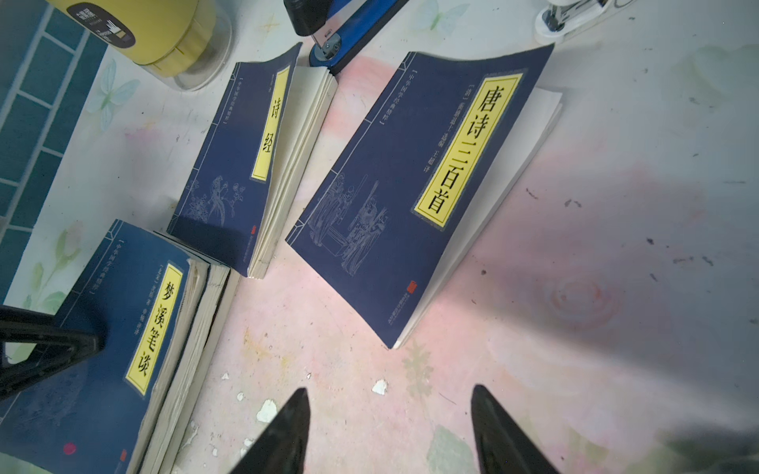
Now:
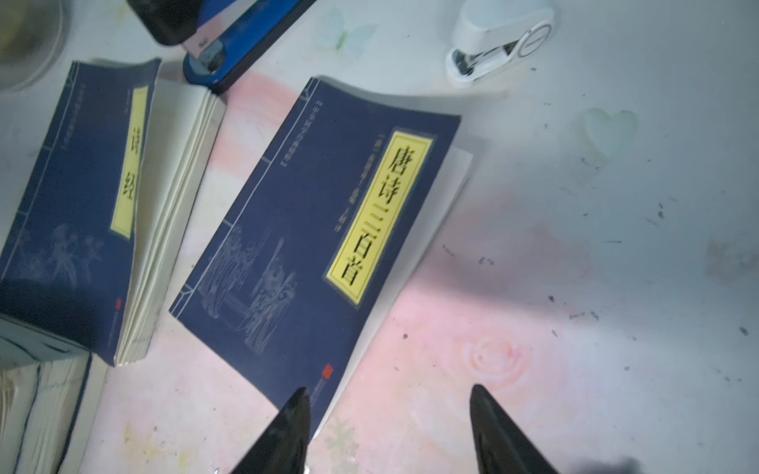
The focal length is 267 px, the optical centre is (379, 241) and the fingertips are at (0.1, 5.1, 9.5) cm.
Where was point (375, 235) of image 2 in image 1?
[462, 167]
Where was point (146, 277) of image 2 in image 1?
[273, 210]
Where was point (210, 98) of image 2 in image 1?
[328, 76]
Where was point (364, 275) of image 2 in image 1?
[450, 202]
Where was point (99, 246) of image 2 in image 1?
[242, 190]
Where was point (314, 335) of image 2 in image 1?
[401, 258]
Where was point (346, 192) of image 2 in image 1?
[435, 138]
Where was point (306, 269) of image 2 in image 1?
[396, 205]
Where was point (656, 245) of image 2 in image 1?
out of view
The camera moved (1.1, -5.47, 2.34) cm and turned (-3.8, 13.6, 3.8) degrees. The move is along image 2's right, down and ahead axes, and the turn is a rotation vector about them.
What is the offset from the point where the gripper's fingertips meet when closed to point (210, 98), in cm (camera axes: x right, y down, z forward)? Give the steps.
In image 1: (328, 76)
Lens distortion: small, but non-square pixels can throw off triangulation
Depth ≈ 19.4 cm
Right of the camera ≈ -12.3 cm
Down from the camera ≈ -9.7 cm
From the fingertips = (right, down, depth) - fingertips = (-12.3, -9.7, 19.4) - (0.1, 5.1, 9.5) = (-12.4, -14.8, 9.9) cm
Between the fingers? no
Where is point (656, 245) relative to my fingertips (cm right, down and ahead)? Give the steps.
In image 1: out of view, so can't triangulate
Depth ≈ 16.5 cm
Right of the camera ≈ 17.3 cm
Down from the camera ≈ 0.2 cm
From the fingertips = (right, down, depth) - fingertips = (17.3, 0.2, 16.5) - (0.1, 5.1, 9.5) = (17.2, -4.9, 7.0) cm
Between the fingers? no
